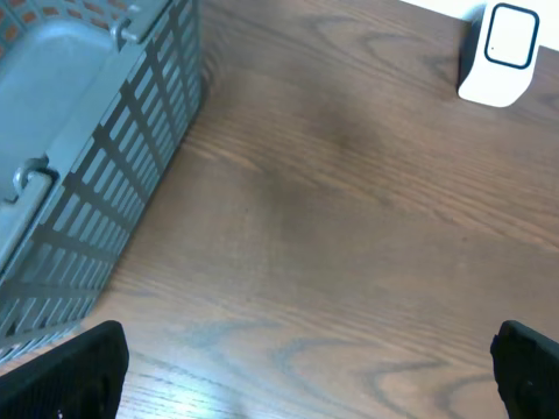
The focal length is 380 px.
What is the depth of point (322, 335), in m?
0.47
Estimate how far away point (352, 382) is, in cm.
45.6
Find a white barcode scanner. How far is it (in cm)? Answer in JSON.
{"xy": [502, 41], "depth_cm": 52.8}
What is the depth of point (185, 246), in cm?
47.1
